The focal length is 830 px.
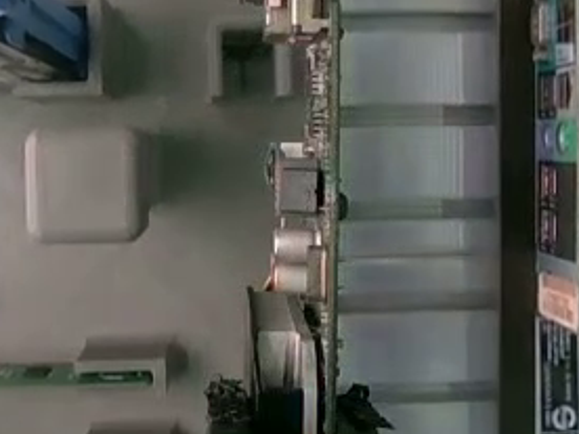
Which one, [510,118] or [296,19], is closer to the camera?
[296,19]

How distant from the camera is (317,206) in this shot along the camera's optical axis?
0.150 meters

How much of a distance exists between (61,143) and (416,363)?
212 mm

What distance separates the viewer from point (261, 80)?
12.45 inches

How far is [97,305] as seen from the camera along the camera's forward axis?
0.345m

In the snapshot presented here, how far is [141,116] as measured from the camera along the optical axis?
338 millimetres

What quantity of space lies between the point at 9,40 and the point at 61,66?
6.8 cm

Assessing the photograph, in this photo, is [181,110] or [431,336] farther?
[431,336]

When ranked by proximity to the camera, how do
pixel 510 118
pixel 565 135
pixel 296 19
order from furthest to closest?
1. pixel 510 118
2. pixel 565 135
3. pixel 296 19

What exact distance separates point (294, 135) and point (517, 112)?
3.58 inches

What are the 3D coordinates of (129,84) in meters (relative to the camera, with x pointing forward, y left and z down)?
(0.336, 0.066, -0.055)

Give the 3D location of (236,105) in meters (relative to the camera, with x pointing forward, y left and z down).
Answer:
(0.340, 0.022, -0.046)

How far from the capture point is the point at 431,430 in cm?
36.4

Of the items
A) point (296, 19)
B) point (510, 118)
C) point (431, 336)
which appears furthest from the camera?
point (431, 336)

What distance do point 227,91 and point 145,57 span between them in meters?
0.041

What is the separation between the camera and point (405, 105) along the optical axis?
35.2 centimetres

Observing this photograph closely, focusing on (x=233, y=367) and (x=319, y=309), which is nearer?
(x=319, y=309)

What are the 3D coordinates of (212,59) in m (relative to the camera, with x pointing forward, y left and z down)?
(0.300, 0.028, -0.058)

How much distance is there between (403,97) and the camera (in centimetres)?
35.2

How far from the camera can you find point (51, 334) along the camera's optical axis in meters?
0.345

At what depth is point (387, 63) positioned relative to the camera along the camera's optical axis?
350 mm

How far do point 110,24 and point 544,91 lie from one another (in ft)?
0.566

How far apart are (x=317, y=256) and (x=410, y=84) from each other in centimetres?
21.8
